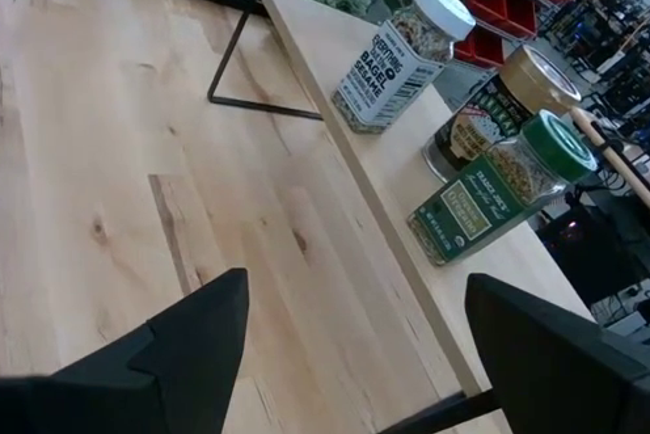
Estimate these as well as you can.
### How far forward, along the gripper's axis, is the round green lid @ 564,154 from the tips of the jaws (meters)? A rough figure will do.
0.12 m more.

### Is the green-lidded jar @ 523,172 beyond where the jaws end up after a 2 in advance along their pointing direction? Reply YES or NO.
YES

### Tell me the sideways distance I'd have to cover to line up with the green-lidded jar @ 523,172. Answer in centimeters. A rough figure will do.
Approximately 10 cm right.

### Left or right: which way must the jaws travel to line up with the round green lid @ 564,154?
It's right for the round green lid @ 564,154.

